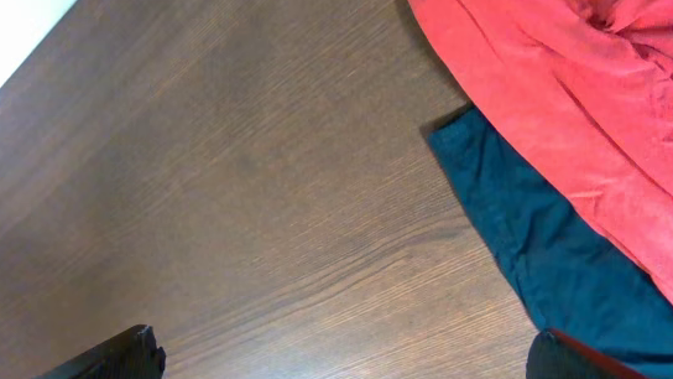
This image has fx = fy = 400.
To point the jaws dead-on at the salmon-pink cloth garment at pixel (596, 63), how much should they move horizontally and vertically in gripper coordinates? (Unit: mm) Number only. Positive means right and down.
[+165, -45]
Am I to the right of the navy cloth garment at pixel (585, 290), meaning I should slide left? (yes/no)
no
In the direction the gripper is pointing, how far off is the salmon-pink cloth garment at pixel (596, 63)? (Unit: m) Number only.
0.205
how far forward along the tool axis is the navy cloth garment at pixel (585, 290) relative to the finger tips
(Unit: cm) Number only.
17.8
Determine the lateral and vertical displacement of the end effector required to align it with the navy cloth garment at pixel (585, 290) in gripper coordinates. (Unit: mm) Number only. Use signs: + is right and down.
[+183, +117]
